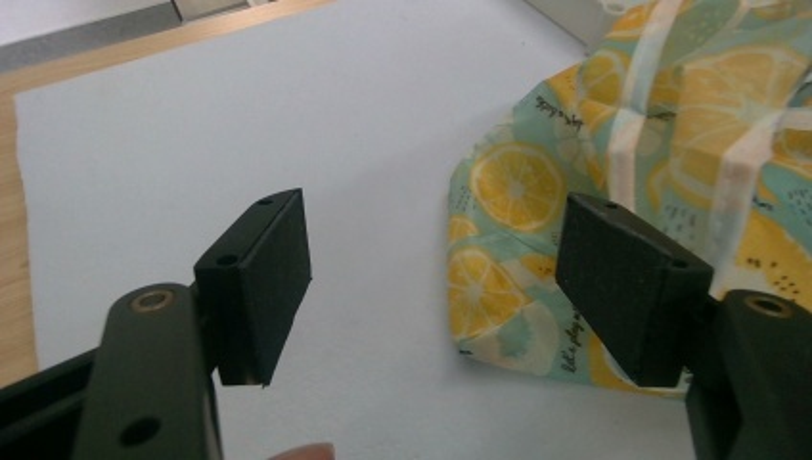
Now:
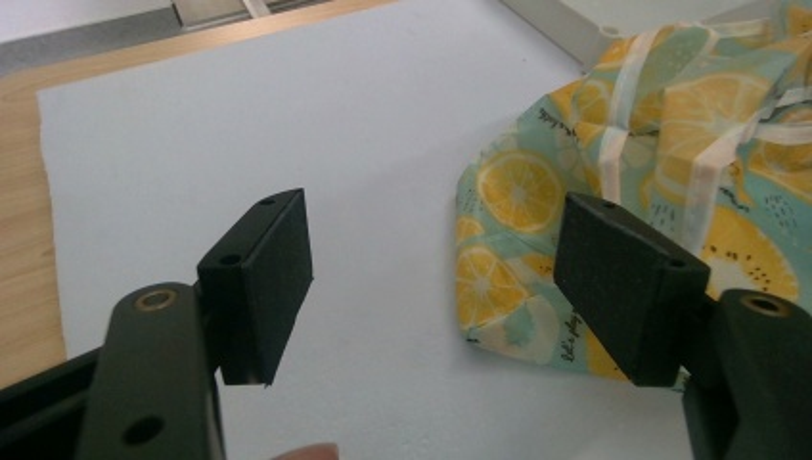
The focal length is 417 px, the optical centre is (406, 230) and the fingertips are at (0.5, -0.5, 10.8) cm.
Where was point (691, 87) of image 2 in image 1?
[715, 65]
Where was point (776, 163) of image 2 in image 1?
[800, 152]
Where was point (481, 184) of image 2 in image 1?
[475, 180]
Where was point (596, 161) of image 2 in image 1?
[605, 151]
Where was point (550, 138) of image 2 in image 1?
[549, 129]
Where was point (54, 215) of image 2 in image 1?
[29, 225]
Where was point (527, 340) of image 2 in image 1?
[524, 350]
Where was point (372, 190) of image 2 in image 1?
[362, 188]
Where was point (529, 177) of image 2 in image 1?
[527, 171]
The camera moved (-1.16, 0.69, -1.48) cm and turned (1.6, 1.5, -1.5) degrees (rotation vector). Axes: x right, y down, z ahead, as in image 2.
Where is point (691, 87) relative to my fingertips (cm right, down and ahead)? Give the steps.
In image 1: (715, 65)
Lens distortion: small
With the camera's turn undone = (715, 65) rotated by (-1.6, -1.5, 1.5) degrees = (699, 89)
Disparity in x = 699 - 691 = 8 px, too small to triangulate
Depth ~ 17.9 cm
Right of the camera ~ 12.4 cm
Down from the camera ~ -6.2 cm
Offset = (right, down, depth) - fingertips = (12.4, -6.2, 17.9) - (0.5, -0.5, 10.8) = (11.9, -5.7, 7.1) cm
Between the fingers? no
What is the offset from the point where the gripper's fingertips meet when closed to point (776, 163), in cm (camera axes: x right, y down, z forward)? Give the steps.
In image 1: (800, 152)
Lens distortion: small, but the parallax is too slight for a reliable depth
Depth ~ 17.6 cm
Right of the camera ~ 15.8 cm
Down from the camera ~ -2.8 cm
Offset = (right, down, depth) - fingertips = (15.8, -2.8, 17.6) - (0.5, -0.5, 10.8) = (15.3, -2.3, 6.8) cm
Between the fingers? no
